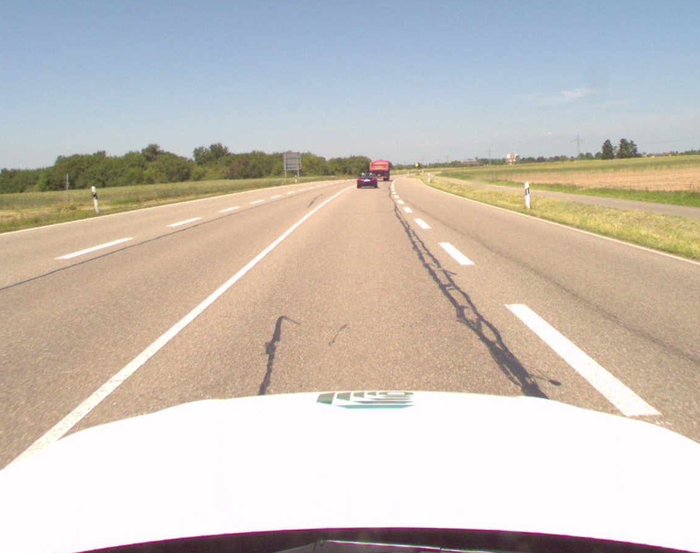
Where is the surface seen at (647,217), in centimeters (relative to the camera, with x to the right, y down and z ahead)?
(873, -172, 1734)

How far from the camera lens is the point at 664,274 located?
8.52 m

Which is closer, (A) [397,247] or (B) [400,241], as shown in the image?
(A) [397,247]

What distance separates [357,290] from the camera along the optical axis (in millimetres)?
7747

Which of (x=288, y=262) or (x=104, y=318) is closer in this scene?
(x=104, y=318)

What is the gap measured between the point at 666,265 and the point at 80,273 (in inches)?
360

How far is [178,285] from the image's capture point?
829cm

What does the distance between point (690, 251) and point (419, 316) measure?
6.60 m

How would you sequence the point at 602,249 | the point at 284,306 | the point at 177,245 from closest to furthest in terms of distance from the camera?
the point at 284,306, the point at 602,249, the point at 177,245

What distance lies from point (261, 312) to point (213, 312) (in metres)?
0.54

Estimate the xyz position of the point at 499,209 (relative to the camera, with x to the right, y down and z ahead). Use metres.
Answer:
(5.71, -2.55, 22.61)

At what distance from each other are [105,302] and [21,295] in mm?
1452

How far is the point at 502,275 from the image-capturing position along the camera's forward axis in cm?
863

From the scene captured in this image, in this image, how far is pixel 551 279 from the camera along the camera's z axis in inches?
323

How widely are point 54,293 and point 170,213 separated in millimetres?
14784

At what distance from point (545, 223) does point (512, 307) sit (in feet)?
35.6

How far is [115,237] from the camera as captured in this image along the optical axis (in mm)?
14264

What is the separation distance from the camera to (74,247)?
1254cm

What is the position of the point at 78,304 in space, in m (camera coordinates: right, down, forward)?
(-3.19, 0.29, 7.19)

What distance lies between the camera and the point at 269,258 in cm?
1062

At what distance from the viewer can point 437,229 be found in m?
15.2

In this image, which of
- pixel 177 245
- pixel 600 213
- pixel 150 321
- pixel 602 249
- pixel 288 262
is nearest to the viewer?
pixel 150 321

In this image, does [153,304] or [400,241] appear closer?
[153,304]
